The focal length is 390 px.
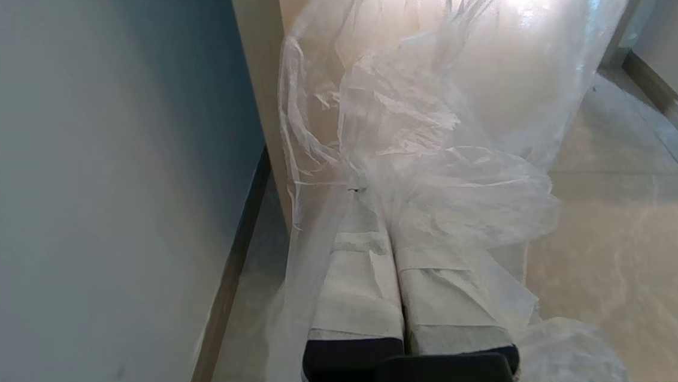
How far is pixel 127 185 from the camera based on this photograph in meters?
0.505

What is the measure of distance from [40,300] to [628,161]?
138.1 centimetres

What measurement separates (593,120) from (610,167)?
0.228 meters

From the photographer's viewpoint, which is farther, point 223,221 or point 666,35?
point 666,35

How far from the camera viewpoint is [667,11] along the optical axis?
127.7 centimetres

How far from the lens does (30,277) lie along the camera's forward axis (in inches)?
14.26

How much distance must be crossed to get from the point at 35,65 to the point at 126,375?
0.389 metres

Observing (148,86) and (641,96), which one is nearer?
(148,86)

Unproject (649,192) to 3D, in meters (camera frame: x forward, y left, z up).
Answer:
(1.034, -0.847, -0.005)

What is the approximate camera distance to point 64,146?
0.396 meters

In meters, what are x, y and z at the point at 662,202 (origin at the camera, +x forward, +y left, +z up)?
(1.009, -0.861, -0.031)

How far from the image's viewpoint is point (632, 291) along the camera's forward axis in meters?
0.841

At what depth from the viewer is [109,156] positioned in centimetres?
46.6

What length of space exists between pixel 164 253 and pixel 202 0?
44.9cm

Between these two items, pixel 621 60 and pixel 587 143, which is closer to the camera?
pixel 587 143

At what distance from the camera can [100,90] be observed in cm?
44.7

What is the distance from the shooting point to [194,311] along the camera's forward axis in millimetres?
708

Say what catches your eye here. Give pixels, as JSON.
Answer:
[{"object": "clear crinkled trash bag", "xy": [454, 87]}]
